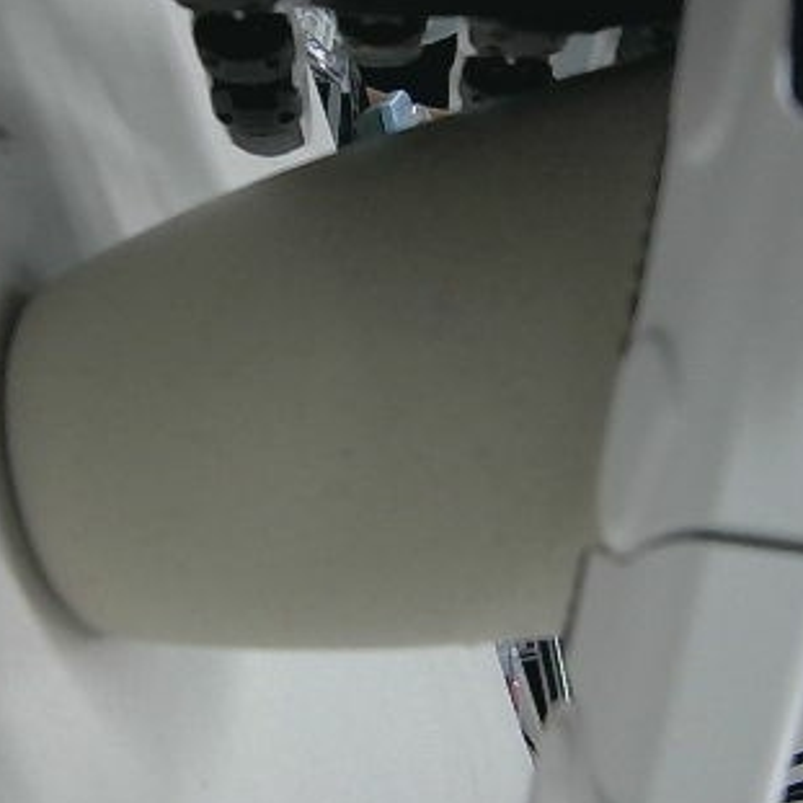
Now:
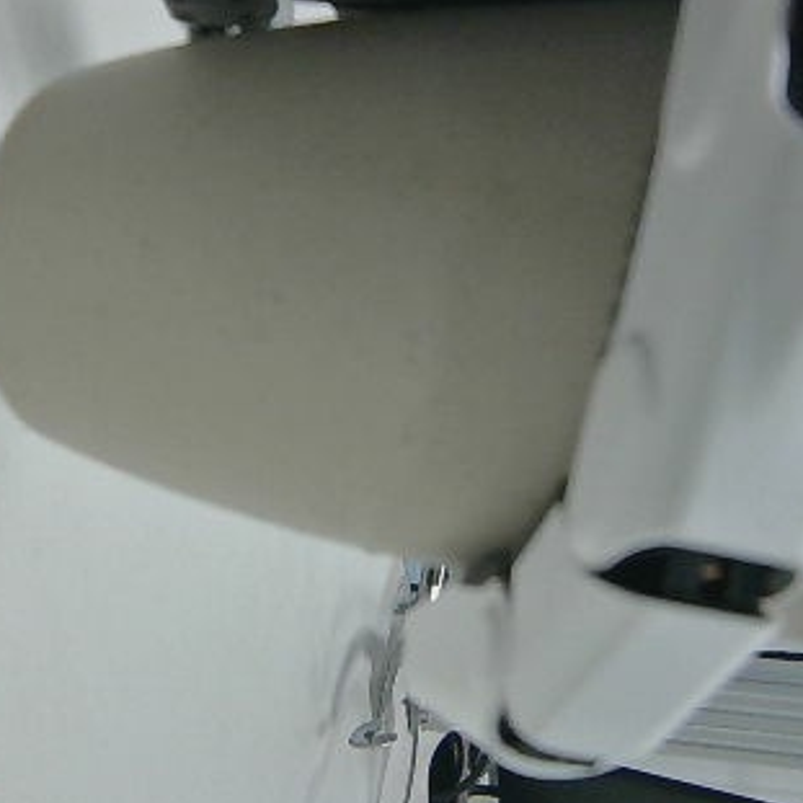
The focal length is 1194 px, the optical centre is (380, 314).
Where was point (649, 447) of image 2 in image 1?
moved
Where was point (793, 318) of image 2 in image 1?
moved
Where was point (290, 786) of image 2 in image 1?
out of view
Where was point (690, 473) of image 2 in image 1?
moved
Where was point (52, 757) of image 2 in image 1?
out of view
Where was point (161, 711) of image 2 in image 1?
out of view
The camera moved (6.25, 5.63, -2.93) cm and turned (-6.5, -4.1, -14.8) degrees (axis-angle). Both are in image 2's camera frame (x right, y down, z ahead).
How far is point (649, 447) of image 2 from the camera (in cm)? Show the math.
In image 1: it moved, so can't triangulate
Estimated depth ≈ 8.4 cm
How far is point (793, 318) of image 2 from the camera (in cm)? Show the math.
In image 1: it moved, so can't triangulate
Estimated depth ≈ 7.7 cm
